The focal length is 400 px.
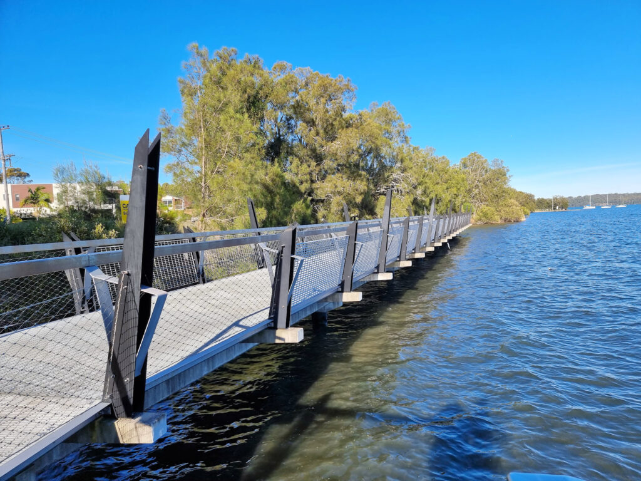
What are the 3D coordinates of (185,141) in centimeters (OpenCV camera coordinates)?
(-557, -410, 1659)

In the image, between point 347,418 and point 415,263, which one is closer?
point 347,418

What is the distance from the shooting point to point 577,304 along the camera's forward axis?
1163 centimetres

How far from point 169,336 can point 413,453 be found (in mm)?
2881

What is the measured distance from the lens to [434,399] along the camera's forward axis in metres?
5.47

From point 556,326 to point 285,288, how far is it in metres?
7.66

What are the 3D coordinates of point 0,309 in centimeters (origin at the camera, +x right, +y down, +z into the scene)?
(-602, 130, 757)

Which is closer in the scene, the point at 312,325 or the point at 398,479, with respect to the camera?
the point at 398,479

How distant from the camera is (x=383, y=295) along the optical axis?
41.1 feet

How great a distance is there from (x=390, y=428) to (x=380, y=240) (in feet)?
16.9

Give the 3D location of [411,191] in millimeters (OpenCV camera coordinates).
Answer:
(8174, -4410, 36062)

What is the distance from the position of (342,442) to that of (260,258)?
5.16 meters

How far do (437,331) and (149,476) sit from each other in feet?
21.0

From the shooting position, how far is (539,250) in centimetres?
2753

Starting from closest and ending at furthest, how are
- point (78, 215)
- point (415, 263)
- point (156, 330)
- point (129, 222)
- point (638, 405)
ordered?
point (129, 222) < point (156, 330) < point (638, 405) < point (78, 215) < point (415, 263)

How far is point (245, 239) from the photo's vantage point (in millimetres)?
4066

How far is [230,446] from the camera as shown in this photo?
434cm

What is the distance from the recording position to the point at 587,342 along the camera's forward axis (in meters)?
8.21

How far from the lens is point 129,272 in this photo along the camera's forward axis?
8.56 ft

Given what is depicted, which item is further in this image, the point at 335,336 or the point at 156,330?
the point at 335,336

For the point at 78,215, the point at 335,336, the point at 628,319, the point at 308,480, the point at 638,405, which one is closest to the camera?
the point at 308,480

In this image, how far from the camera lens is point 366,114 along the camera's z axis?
32219 millimetres

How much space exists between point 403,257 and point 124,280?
982cm
